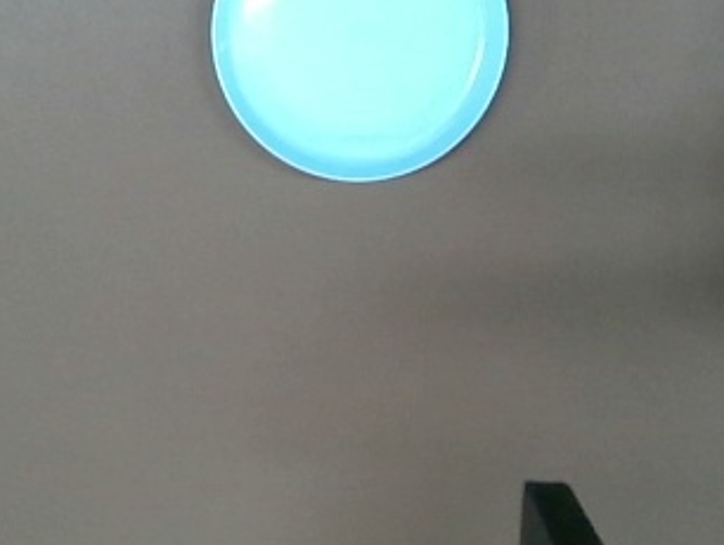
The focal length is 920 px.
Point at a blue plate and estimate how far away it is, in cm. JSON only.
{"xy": [360, 31], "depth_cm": 58.3}
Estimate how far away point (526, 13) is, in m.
0.584
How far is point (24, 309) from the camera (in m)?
0.628
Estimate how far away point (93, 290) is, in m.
0.625
